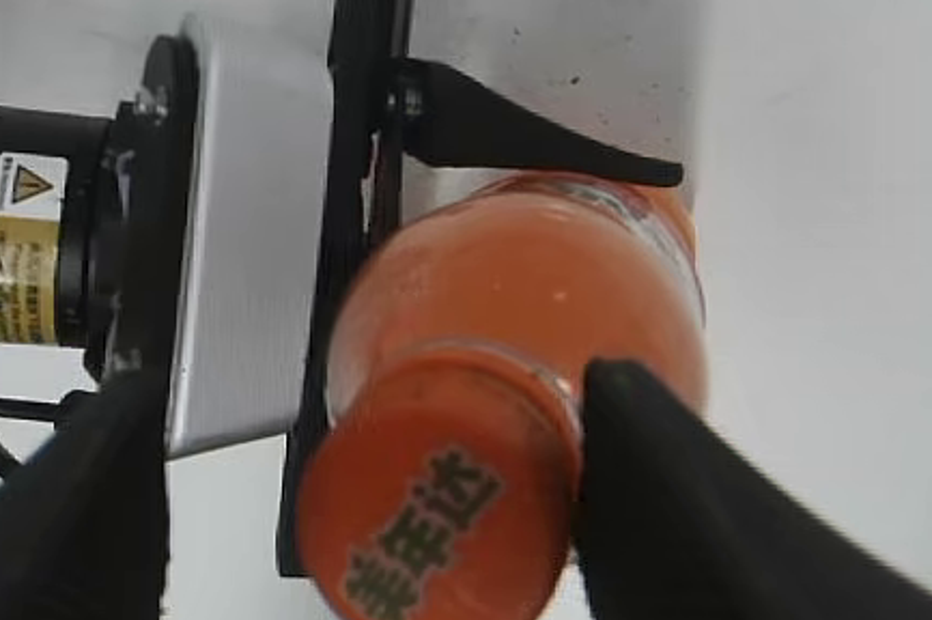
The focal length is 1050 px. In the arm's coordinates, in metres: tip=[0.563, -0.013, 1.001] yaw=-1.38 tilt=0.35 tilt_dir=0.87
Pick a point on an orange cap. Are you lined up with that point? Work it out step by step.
Orange cap: at (440, 487)
Spot straight below the gripper: (375, 444)
Error right in the image ≈ 0.009 m
Error up in the image ≈ -0.001 m
Image right, in the arm's axes = (cos(yaw), sin(yaw)) = (cos(-1.38), sin(-1.38)) = (0.190, -0.982)
Image up, in the arm's axes = (-sin(yaw), cos(yaw)) = (0.982, 0.190)
Move = error right * image right + error up * image up = 0.009 * (0.190, -0.982) + (-0.001) * (0.982, 0.190) = (0.001, -0.009) m
Goal = tip + move = (0.563, -0.013) + (0.001, -0.009) = (0.564, -0.022) m
Distance to move = sqrt(0.001^2 + (-0.009)^2) = 0.009 m
Lined up (within 0.02 m)? 0.009 < 0.02, so yes
